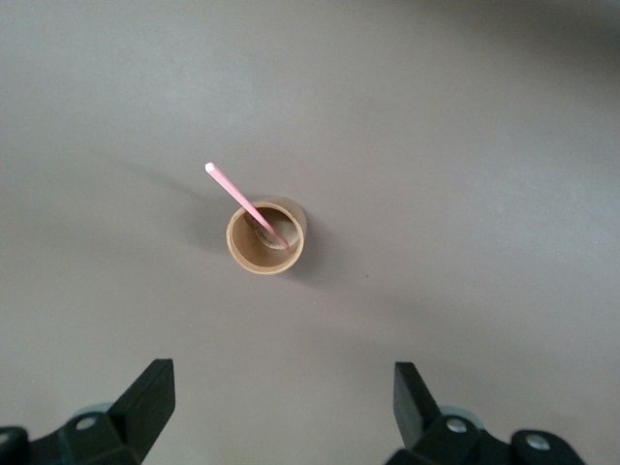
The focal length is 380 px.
Q: Based on the wrist camera image, which vertical direction must the end effector shift to point directly at the chopstick seen at <247, 205>? Use a full sentence.
Answer: In the gripper's camera frame, the direction toward the chopstick seen at <247, 205> is up.
Estimate the left/right move needed to align the gripper with the chopstick seen at <247, 205>. Use a full sentence.
Answer: With respect to the gripper tips, the lateral displacement of the chopstick seen at <247, 205> is 56 millimeters left.
